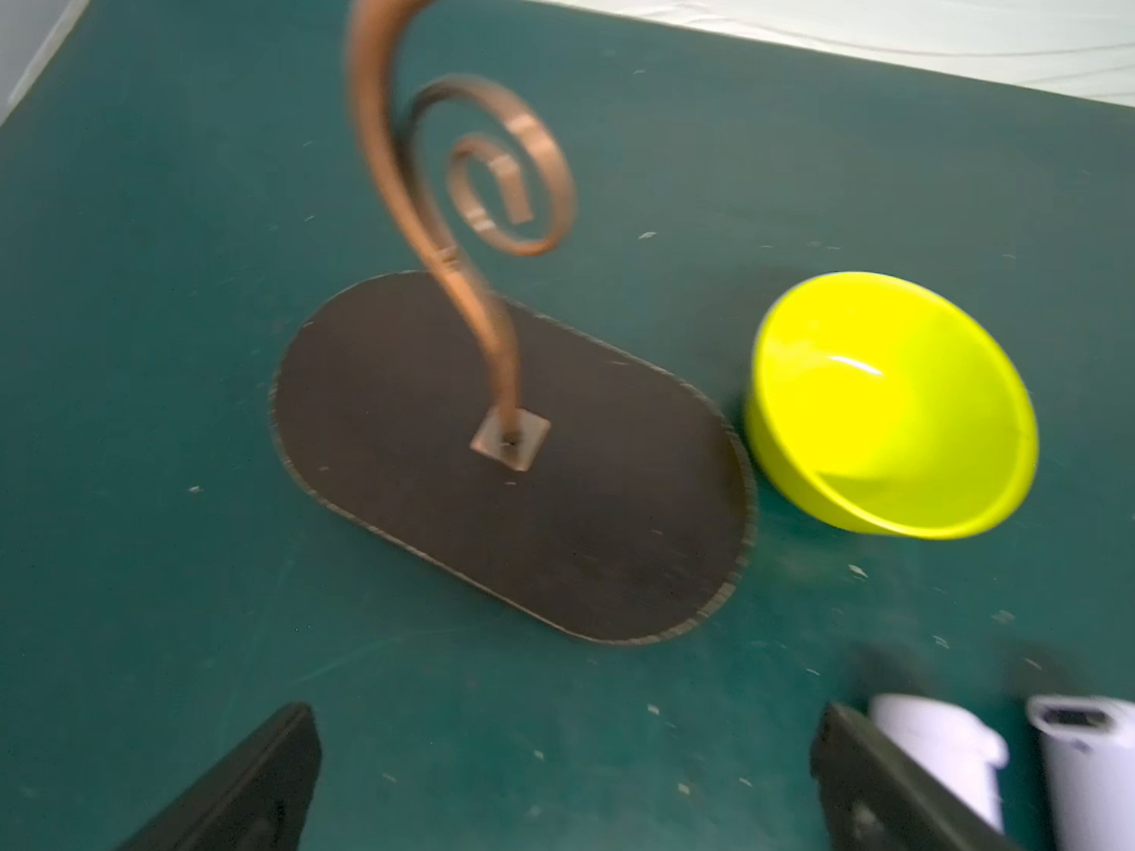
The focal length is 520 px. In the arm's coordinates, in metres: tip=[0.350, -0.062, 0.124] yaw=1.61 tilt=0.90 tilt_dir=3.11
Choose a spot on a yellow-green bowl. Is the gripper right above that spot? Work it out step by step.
Yellow-green bowl: at (893, 433)
Where the gripper would land: (539, 715)
Error right in the image ≈ 0.168 m
Error up in the image ≈ 0.114 m
Image right, in the arm's axes = (cos(yaw), sin(yaw)) = (cos(1.61), sin(1.61)) = (-0.039, 0.999)
Image up, in the arm's axes = (-sin(yaw), cos(yaw)) = (-0.999, -0.039)
Move = error right * image right + error up * image up = 0.168 * (-0.039, 0.999) + 0.114 * (-0.999, -0.039) = (-0.120, 0.163) m
New position = tip + move = (0.350, -0.062) + (-0.120, 0.163) = (0.230, 0.101) m
Length of the move = sqrt((-0.120)^2 + 0.163^2) = 0.202 m
Lined up (within 0.02 m)? 0.202 >= 0.02, so no
